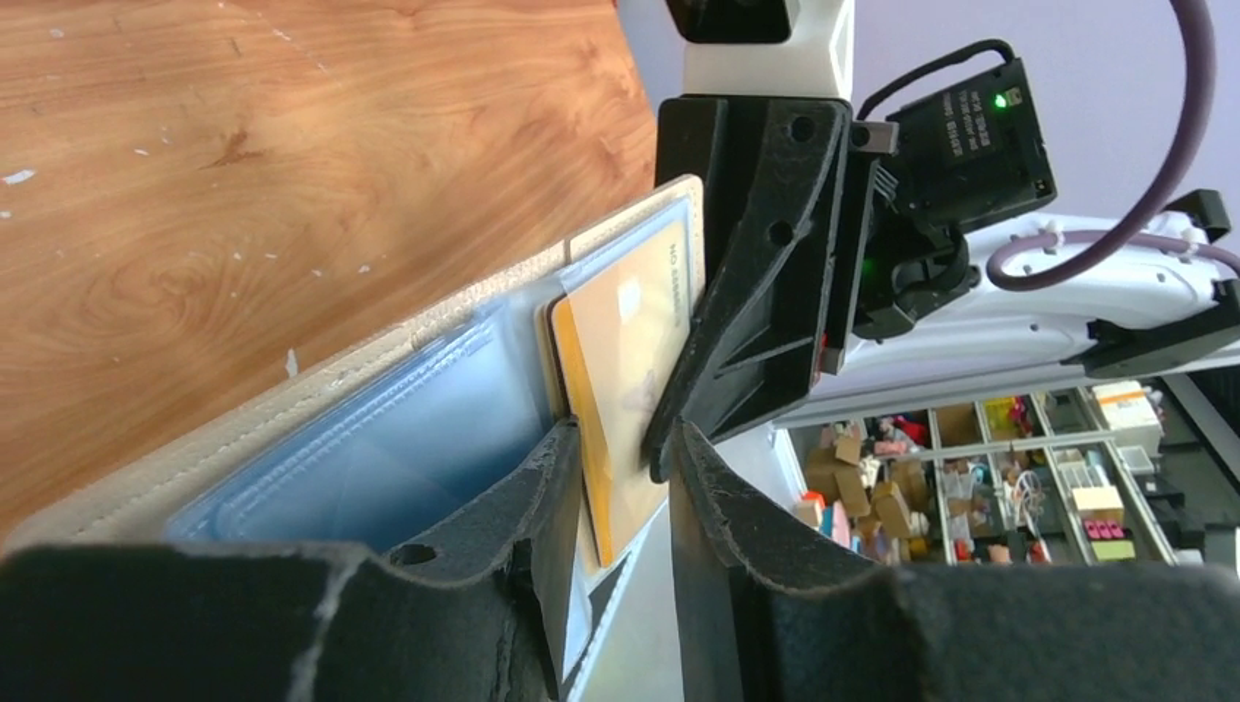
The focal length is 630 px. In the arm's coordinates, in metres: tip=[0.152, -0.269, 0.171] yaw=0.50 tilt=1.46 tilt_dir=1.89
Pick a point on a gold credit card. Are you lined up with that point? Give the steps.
Gold credit card: at (622, 318)
Going straight down, the gripper lands at: (228, 509)
Error right in the picture ≈ -0.006 m, ignoring height (the point only appears right of the landing spot because of the viewpoint)
Error up in the picture ≈ 0.027 m
Picture right, in the arm's axes = (cos(yaw), sin(yaw)) = (cos(0.50), sin(0.50)) = (0.878, 0.479)
Picture up, in the arm's axes = (-sin(yaw), cos(yaw)) = (-0.479, 0.878)
Move = error right * picture right + error up * picture up = -0.006 * (0.878, 0.479) + 0.027 * (-0.479, 0.878) = (-0.018, 0.021) m
Goal = tip + move = (0.152, -0.269) + (-0.018, 0.021) = (0.134, -0.248) m
Length of the move = sqrt((-0.018)^2 + 0.021^2) = 0.028 m
Lined up (within 0.02 m)? 0.028 >= 0.02, so no
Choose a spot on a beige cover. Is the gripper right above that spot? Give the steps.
Beige cover: at (122, 508)
Going straight down, the gripper lands at: (228, 509)
Error right in the picture ≈ -0.087 m
Error up in the picture ≈ -0.034 m
Picture right, in the arm's axes = (cos(yaw), sin(yaw)) = (cos(0.50), sin(0.50)) = (0.878, 0.479)
Picture up, in the arm's axes = (-sin(yaw), cos(yaw)) = (-0.479, 0.878)
Move = error right * picture right + error up * picture up = -0.087 * (0.878, 0.479) + (-0.034) * (-0.479, 0.878) = (-0.060, -0.072) m
Goal = tip + move = (0.152, -0.269) + (-0.060, -0.072) = (0.092, -0.341) m
Length of the move = sqrt((-0.060)^2 + (-0.072)^2) = 0.094 m
Lined up (within 0.02 m)? 0.094 >= 0.02, so no
